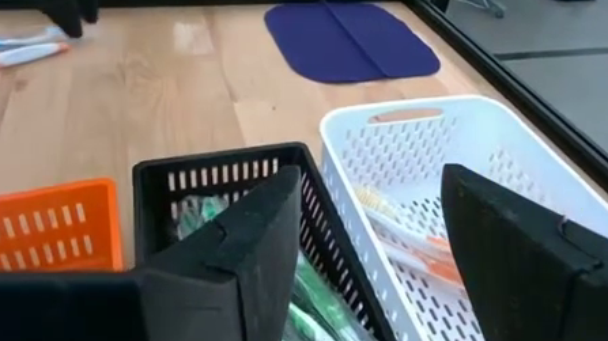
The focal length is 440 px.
the orange tray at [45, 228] lateral side vs the fingertips = left
required vertical gripper shift to the orange tray, wrist frame (cm) = 9.5 down
approach-axis distance from fingertips to the orange tray (cm) = 10.9
